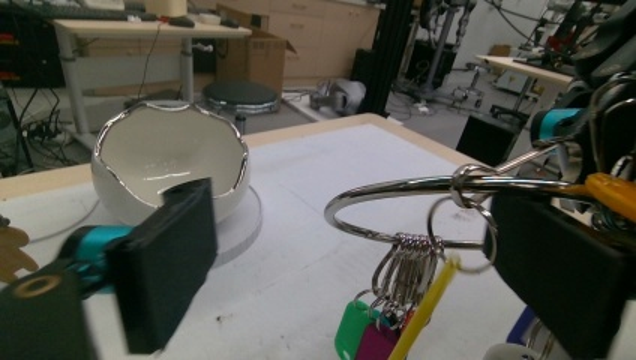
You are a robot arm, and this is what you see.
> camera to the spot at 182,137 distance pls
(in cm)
~33.9 centimeters
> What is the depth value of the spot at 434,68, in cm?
~365.4 centimeters
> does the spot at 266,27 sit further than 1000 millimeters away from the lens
yes
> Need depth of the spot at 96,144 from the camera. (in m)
~0.270 meters
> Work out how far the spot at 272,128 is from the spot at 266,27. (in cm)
~103.7 centimeters
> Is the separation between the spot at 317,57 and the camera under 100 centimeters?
no
